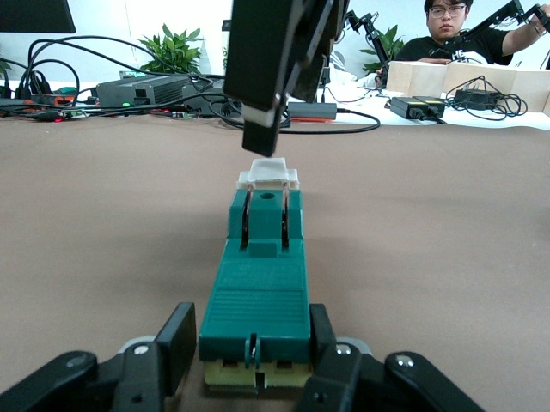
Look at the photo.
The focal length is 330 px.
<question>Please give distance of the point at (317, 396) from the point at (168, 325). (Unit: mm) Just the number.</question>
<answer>73</answer>
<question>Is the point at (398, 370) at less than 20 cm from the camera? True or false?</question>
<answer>True</answer>
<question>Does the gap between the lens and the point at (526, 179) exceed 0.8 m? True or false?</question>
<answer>False</answer>
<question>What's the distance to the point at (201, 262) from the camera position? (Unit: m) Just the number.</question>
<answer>0.218</answer>
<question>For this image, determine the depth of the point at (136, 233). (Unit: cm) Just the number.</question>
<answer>24.9</answer>
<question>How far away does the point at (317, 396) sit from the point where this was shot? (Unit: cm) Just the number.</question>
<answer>8.5</answer>
